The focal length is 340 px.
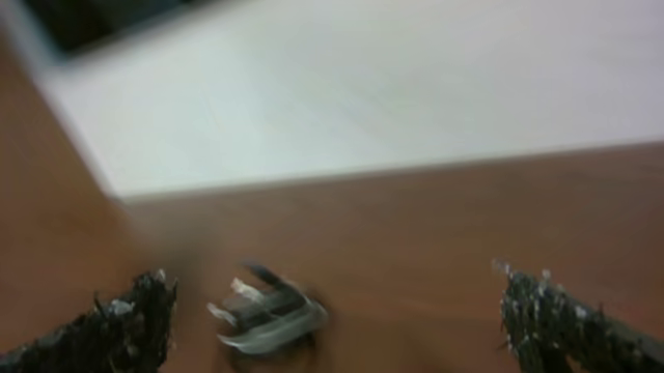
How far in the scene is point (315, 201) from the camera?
611 mm

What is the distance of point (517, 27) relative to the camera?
18.82 inches

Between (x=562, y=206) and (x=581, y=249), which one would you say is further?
(x=562, y=206)

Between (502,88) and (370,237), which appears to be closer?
(370,237)

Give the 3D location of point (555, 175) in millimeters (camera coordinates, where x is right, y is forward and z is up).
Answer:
(321, 473, 13)

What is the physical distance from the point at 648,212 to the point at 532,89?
0.230 metres

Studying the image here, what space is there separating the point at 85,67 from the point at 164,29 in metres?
0.289

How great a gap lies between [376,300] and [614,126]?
44.6 centimetres

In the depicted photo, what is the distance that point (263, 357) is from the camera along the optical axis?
32.6 cm

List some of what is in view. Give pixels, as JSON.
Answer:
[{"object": "cables", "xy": [264, 310]}]

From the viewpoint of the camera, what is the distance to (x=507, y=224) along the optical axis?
1.345 ft

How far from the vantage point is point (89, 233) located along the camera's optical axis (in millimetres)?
786

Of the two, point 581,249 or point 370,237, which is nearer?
point 581,249

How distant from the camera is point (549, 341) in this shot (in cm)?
7.0

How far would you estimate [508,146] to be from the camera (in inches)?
21.78

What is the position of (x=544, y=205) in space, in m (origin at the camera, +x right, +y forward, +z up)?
(0.271, 0.421, -0.026)

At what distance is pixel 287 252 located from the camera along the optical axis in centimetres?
48.8

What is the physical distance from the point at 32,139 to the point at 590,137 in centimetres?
121.5
